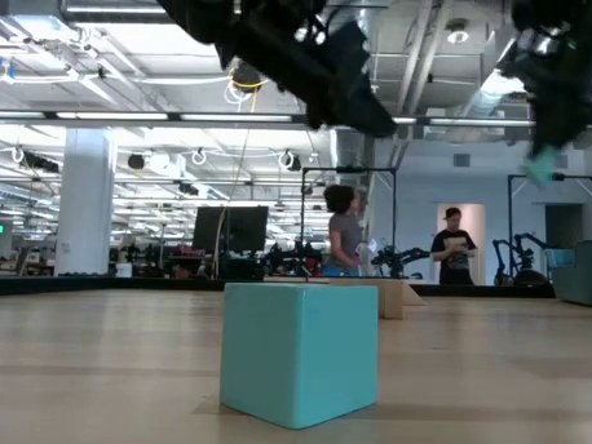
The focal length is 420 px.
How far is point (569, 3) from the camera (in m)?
0.50
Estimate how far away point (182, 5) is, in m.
0.44
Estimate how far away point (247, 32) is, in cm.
46.0
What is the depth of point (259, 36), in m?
0.46
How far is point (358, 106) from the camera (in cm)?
48.8
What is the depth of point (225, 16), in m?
0.46
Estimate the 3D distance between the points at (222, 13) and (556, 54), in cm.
39.8
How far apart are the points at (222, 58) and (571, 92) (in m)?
0.41
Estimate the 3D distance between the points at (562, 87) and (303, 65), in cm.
29.9
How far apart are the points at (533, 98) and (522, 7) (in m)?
0.12
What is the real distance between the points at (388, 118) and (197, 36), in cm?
24.0
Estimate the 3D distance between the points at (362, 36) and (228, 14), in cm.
15.2
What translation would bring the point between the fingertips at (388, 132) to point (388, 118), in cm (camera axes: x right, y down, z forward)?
-0.3, -1.0, -3.1
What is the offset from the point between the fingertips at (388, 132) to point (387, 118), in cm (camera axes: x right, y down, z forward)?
-0.4, -0.9, -3.1
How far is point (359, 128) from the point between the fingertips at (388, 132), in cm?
3.9
